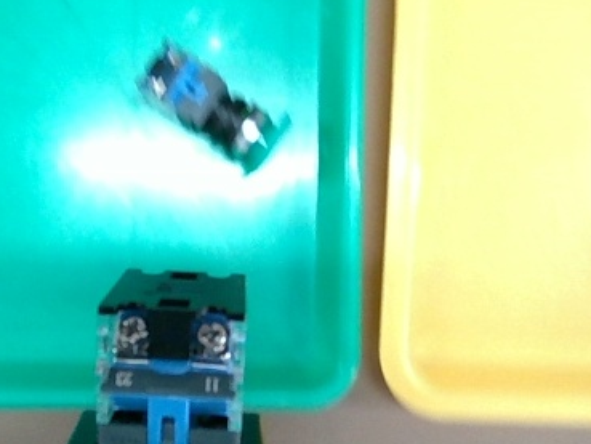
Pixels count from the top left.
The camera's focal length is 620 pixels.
The range from the camera to the spot at pixel (x=8, y=63) is 33.3 centimeters.
The button at (x=170, y=375) sits 11.1 centimeters from the camera.
Between the spot at pixel (x=564, y=286) and the spot at pixel (x=84, y=369), the more distant from the lens is the spot at pixel (x=564, y=286).
In camera coordinates, the spot at pixel (x=406, y=177) has a depth of 34.6 centimeters.
Going straight from the spot at pixel (x=455, y=209) to the spot at pixel (x=84, y=369) covers 23.3 centimeters.
